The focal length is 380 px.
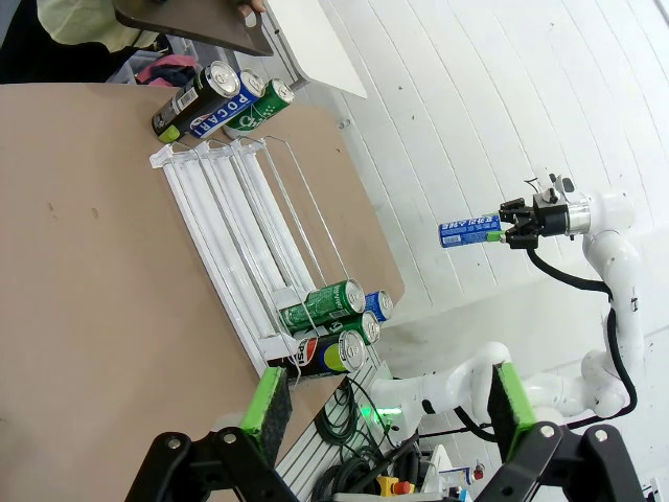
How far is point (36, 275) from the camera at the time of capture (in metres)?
0.29

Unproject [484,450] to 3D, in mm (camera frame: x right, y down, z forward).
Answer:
(963, 1238, 2055)

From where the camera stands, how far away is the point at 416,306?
2.11 metres

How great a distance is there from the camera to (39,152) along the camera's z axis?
0.32 meters

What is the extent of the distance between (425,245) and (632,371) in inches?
55.54

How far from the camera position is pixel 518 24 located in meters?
1.46

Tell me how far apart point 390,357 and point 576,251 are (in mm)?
1261

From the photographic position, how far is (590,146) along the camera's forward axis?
4.926 ft

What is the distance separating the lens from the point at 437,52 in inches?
66.19

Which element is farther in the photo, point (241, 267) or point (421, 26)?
point (421, 26)

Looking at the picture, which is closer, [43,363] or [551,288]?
[43,363]

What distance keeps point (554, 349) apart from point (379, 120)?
1.57 m

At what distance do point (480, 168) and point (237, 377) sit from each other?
1.65m

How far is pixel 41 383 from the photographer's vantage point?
0.27m

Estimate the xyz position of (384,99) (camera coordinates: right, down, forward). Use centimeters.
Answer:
(27.0, -81.7, 187.3)

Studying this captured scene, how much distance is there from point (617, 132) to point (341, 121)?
1480 millimetres

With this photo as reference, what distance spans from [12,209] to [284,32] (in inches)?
39.52

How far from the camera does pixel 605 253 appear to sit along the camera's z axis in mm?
620

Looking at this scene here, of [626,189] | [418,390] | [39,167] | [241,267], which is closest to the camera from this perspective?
[39,167]

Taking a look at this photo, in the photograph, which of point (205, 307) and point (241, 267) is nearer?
point (205, 307)

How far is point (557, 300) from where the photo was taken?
1.74m

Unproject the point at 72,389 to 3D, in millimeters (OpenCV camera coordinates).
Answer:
(-255, 132, 293)

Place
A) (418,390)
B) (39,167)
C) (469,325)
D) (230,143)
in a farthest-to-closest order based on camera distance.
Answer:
1. (469,325)
2. (418,390)
3. (230,143)
4. (39,167)
